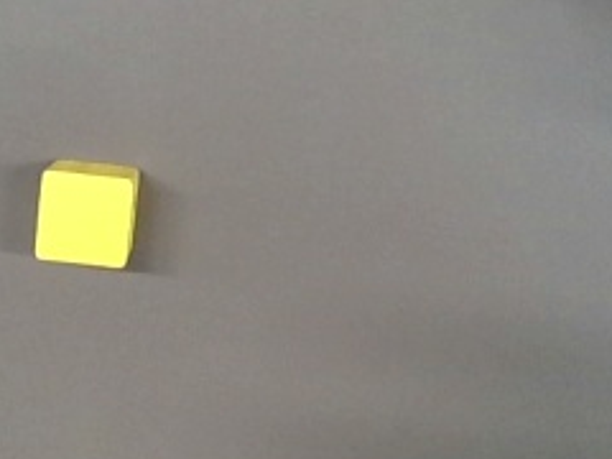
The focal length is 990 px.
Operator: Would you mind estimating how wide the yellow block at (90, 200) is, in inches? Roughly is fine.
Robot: 2 in
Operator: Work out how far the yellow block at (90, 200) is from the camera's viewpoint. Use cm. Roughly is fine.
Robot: 53 cm
